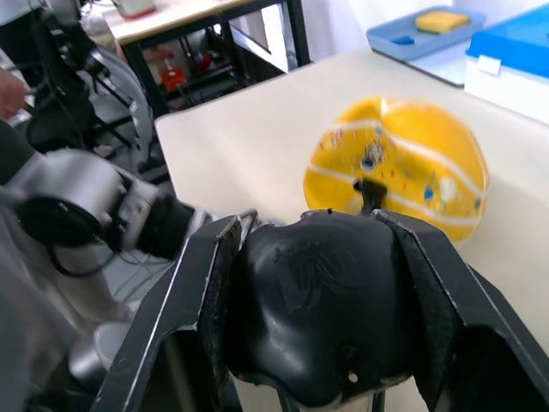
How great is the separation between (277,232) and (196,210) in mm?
254

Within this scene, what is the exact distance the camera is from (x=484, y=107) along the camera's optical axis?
1.768ft

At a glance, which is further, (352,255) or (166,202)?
(166,202)

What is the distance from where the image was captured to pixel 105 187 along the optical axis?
29.0cm

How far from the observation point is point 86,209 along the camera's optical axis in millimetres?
272

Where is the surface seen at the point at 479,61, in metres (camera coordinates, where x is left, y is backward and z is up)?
(-0.323, -0.521, 0.222)

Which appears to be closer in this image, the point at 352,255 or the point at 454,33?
the point at 352,255

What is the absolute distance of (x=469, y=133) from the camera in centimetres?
28.7

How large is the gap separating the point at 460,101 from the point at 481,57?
0.244 feet

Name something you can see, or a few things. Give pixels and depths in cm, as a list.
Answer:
- black handle (322,301): 6.6 cm

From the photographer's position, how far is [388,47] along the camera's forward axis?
0.738 metres

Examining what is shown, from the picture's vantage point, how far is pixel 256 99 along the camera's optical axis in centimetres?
74.6

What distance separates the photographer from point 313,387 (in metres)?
0.060

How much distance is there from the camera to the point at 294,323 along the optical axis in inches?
2.54

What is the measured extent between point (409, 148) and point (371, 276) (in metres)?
0.253

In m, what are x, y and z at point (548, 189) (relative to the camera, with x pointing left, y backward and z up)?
(-0.328, -0.397, 0.016)
